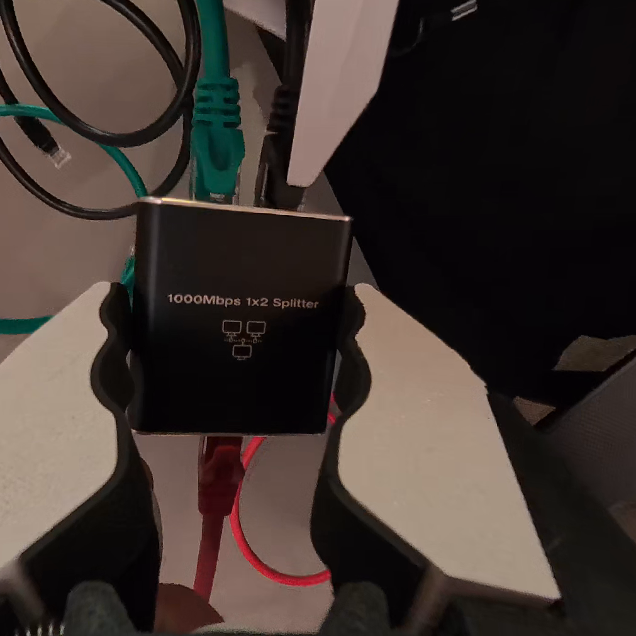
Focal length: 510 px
| depth reading for the spot at 289,89 | 120 millimeters |
| depth reading for the spot at 142,587 | 285 millimeters |
| the spot at 492,523 z distance from camera | 72 millimeters |
| the spot at 122,59 vs the spot at 569,568 nearer | The spot at 569,568 |
| the spot at 467,459 depth from viewpoint | 81 millimeters |
| camera depth of the spot at 231,278 | 119 millimeters |
| measured distance the spot at 492,523 to the spot at 142,587 | 282 millimeters |
